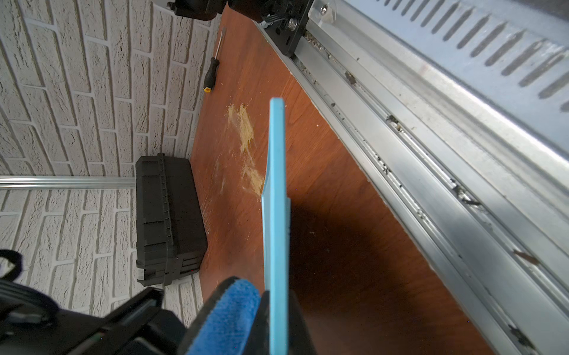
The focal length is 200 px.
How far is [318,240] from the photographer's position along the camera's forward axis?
0.242 m

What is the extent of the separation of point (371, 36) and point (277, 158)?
179 mm

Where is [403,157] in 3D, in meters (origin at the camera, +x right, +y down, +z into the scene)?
(0.101, -0.019, 0.164)

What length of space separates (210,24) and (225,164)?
1.157 feet

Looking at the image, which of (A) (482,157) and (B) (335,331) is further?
(B) (335,331)

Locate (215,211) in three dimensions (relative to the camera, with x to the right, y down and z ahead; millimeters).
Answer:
(-178, 73, 549)

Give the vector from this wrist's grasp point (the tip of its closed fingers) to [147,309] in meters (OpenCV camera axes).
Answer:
(-0.093, 0.032, 0.044)

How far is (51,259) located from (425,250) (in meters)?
0.891

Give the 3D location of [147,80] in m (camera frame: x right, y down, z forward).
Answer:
(-0.373, -0.269, 0.561)

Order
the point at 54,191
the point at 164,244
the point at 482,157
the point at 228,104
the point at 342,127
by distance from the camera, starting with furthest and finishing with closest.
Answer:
the point at 54,191 > the point at 164,244 > the point at 228,104 > the point at 342,127 > the point at 482,157

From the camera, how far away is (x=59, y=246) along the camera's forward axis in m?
0.596

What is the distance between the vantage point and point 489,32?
0.121 m

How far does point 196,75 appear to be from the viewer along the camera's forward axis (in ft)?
1.962

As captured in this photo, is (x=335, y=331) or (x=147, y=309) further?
(x=335, y=331)

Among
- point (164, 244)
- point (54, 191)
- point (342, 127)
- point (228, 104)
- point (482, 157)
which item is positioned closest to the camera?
point (482, 157)

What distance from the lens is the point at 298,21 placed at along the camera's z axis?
24.7cm

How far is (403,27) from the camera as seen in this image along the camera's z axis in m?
0.159

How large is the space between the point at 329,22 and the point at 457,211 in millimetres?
210

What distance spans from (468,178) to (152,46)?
2.213 ft

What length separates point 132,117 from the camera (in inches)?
24.26

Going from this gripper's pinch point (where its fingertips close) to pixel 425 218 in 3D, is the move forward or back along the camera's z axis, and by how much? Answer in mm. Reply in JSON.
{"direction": "forward", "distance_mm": 57}

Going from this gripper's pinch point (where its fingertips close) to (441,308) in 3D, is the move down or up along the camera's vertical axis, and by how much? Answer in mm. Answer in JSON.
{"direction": "down", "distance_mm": 35}

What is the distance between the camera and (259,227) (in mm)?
353

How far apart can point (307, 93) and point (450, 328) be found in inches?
9.72

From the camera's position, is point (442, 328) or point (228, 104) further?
point (228, 104)

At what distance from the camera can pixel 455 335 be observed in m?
0.137

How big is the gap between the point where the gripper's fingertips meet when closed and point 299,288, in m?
0.198
